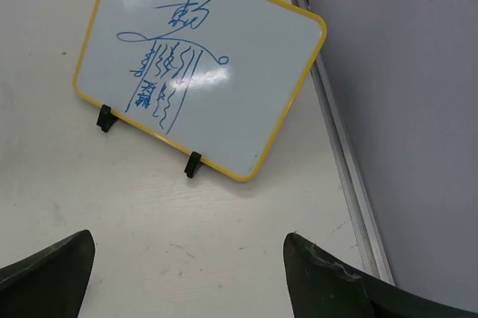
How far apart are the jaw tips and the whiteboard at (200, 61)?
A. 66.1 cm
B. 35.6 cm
B
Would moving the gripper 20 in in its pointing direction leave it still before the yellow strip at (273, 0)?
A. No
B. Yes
A
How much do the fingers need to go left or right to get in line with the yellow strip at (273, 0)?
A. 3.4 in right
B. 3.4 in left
A
